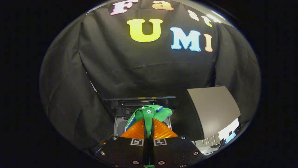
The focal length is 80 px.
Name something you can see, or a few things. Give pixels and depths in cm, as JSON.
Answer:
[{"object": "open washing machine", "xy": [121, 126], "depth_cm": 42.7}]

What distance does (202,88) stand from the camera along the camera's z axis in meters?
0.375

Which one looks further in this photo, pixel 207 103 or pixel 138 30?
pixel 138 30

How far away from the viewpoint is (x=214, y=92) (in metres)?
0.350

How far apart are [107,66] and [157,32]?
59.6 cm

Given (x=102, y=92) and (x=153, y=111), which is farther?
(x=102, y=92)

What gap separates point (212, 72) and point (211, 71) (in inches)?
1.13

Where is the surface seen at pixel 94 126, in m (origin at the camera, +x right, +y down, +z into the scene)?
(-0.618, 0.502, 0.553)

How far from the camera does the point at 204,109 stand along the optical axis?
0.269 meters

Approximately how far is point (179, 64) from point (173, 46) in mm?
236

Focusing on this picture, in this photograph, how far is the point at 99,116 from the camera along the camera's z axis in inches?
26.01

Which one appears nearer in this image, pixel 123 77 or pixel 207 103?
pixel 207 103

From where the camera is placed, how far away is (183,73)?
0.847 m

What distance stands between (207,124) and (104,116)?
995 millimetres

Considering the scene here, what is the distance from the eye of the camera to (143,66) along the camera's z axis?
727 mm

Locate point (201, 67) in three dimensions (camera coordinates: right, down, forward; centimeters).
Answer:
(66.9, -30.0, 81.8)

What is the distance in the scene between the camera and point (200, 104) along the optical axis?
29.0 cm

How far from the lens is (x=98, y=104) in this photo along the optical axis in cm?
68.6
